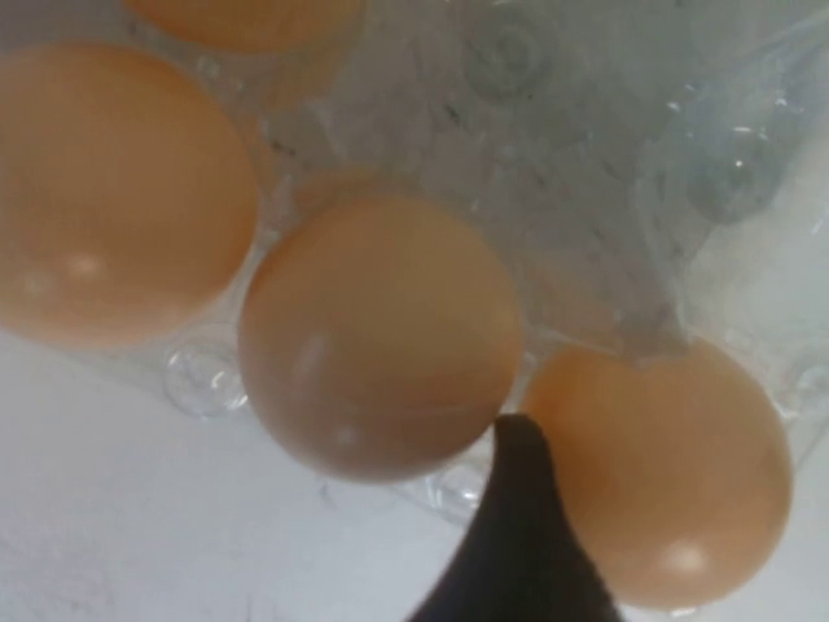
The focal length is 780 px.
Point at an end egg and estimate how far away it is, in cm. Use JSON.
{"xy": [666, 473], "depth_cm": 11.8}
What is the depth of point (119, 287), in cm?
11.0
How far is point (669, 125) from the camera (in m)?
0.15
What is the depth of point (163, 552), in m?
0.18
